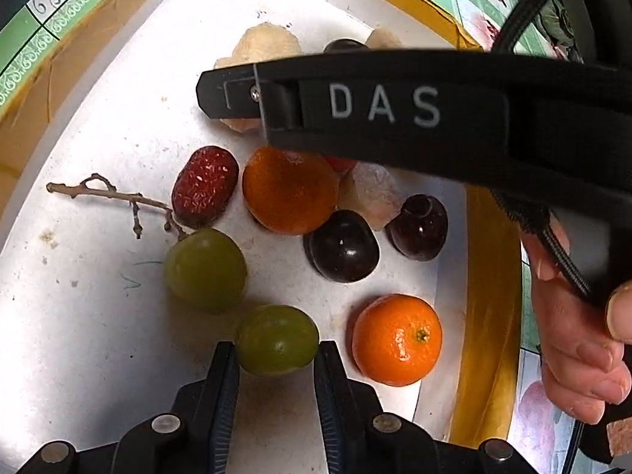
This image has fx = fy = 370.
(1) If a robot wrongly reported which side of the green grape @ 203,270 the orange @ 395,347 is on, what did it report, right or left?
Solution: Left.
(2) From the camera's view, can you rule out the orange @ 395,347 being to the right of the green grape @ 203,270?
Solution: No.
